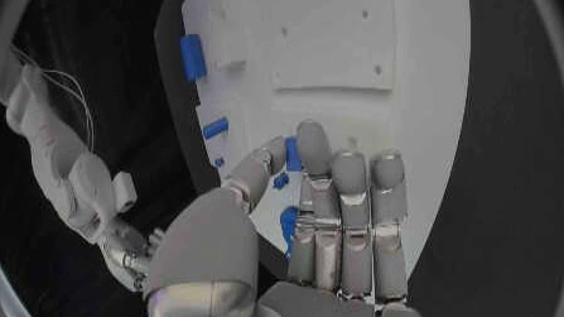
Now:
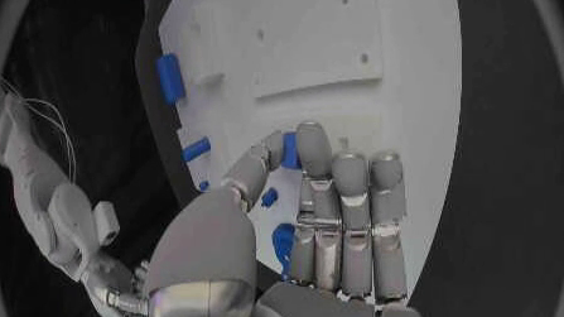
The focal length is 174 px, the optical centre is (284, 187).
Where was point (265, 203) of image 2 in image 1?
[276, 186]
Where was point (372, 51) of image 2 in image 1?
[386, 63]
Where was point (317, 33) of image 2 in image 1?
[336, 39]
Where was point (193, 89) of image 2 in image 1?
[215, 70]
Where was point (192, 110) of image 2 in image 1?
[212, 90]
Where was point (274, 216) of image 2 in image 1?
[283, 199]
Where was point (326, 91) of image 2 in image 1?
[341, 93]
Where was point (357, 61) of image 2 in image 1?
[371, 71]
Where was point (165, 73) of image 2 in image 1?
[188, 54]
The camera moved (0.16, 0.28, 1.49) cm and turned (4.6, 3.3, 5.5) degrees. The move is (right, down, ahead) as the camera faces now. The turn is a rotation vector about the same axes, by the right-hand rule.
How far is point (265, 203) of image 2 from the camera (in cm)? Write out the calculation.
Match in image 1: (276, 186)
Lens distortion: small
With the camera's turn undone = (276, 186) rotated by (-4.6, -3.3, -5.5) degrees = (267, 201)
Parallax in x = 267 - 265 = 2 px, too small to triangulate
Depth ~ 18.3 cm
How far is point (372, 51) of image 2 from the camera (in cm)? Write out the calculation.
Match in image 1: (386, 63)
Lens distortion: too large to triangulate
Depth ~ 8.1 cm
